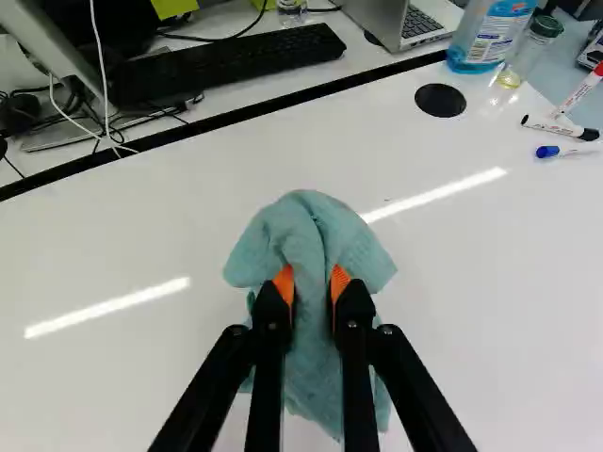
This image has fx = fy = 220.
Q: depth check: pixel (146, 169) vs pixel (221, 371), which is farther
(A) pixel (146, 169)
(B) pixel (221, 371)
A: (A)
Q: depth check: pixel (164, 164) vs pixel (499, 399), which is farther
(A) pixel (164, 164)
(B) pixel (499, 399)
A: (A)
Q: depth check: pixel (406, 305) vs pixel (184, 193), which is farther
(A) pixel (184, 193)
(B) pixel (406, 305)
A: (A)
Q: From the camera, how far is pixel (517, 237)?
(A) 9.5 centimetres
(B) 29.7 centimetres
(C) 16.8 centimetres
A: (B)
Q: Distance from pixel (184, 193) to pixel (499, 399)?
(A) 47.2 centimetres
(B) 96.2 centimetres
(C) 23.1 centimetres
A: (A)
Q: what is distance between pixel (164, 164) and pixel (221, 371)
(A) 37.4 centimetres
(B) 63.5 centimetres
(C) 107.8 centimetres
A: (A)
